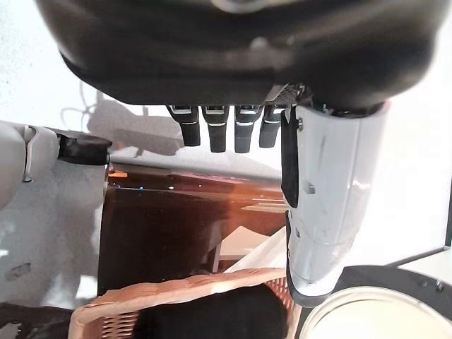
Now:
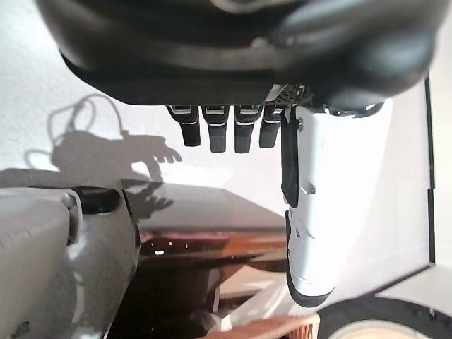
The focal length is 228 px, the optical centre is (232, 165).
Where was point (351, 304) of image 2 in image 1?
[352, 271]
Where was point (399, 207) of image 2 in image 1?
[418, 186]
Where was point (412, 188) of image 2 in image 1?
[435, 167]
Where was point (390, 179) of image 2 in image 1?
[412, 154]
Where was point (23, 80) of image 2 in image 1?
out of view
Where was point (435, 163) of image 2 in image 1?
out of view
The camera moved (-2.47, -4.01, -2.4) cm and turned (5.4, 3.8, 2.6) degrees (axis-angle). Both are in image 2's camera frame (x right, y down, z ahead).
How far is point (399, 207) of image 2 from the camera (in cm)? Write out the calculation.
Match in image 1: (418, 186)
Lens distortion: small
Without the rotation = (418, 186) rotated by (-5.4, -3.8, -2.6) degrees = (397, 198)
Disparity in y = 198 - 207 = -9 px, too small to triangulate
Estimated depth ≈ 91.0 cm
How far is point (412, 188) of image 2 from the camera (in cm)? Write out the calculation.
Match in image 1: (435, 167)
Lens distortion: small
Without the rotation = (435, 167) rotated by (-5.4, -3.8, -2.6) degrees = (410, 179)
Disparity in y = 179 - 188 = -9 px, too small to triangulate
Estimated depth ≈ 97.9 cm
